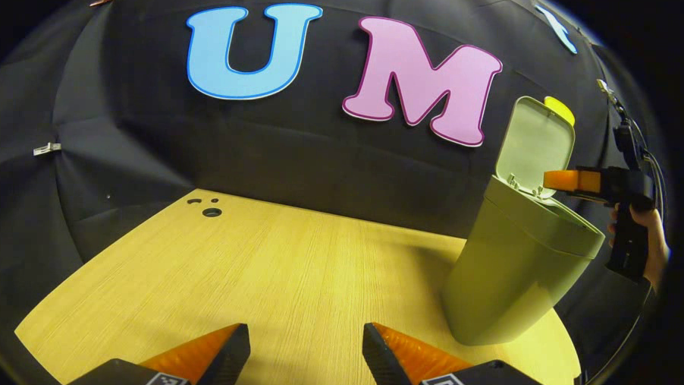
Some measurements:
Which sits further from the lens, pixel <366, 263> or the table seen at <289, 275>? Return JSON.
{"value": "pixel <366, 263>"}
depth from camera for pixel <171, 137>
Answer in cm. Return JSON.
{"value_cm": 54.3}
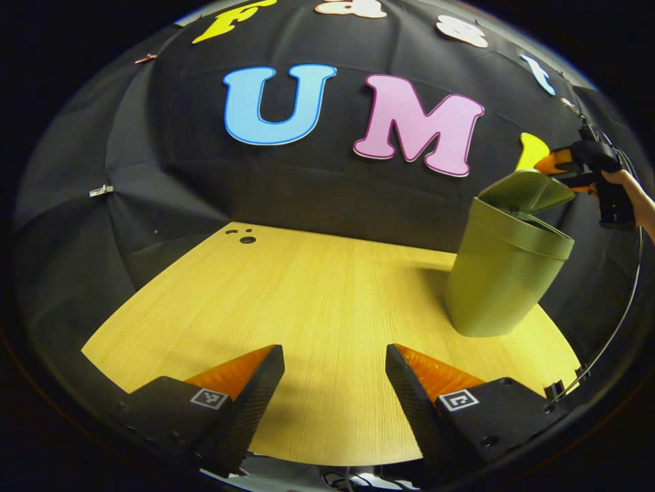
Which sits further from the lens, the black cloth wall seen at <183, 171> or pixel <465, 335>? Return JSON.
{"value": "black cloth wall seen at <183, 171>"}
depth from camera for pixel <409, 210>
Answer in cm. Return JSON.
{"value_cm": 65.0}
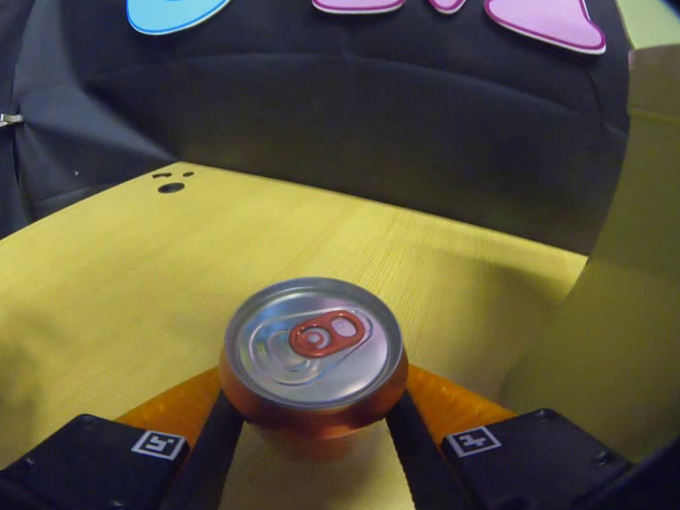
Which sits further from the lens, the wooden desktop seen at <99, 282> or the orange pop can seen at <313, 359>? Return JSON.
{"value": "wooden desktop"}
depth from camera for pixel <169, 420>
Answer in cm. Return JSON.
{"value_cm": 7.6}
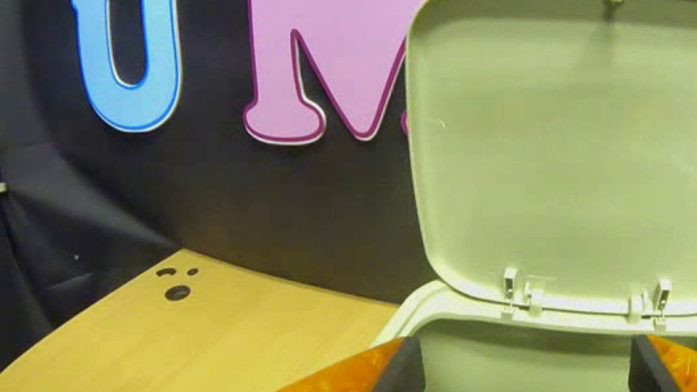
Which sits further from the lens, the bin seen at <591, 364> or pixel <585, 190>? Return JSON.
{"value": "bin seen at <591, 364>"}
depth from camera for pixel <475, 40>
Answer in cm. Return JSON.
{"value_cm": 17.4}
